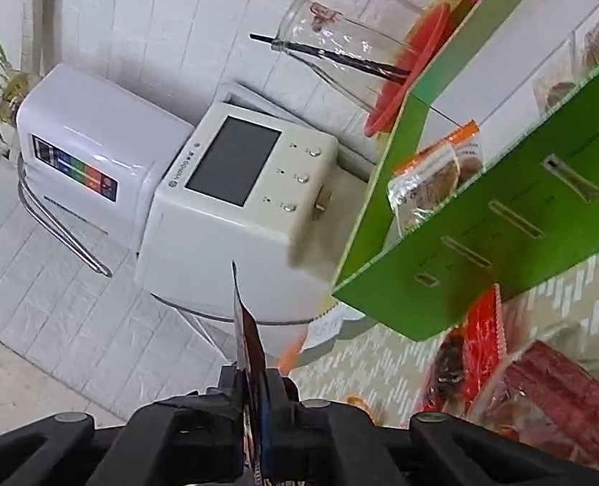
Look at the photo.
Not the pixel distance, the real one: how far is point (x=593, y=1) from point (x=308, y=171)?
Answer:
54.5 centimeters
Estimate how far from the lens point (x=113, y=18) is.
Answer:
83.2 centimeters
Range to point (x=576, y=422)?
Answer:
14.3 centimeters
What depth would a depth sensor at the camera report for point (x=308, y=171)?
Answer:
80.7 centimeters
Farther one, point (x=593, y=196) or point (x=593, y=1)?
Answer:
Point (x=593, y=1)
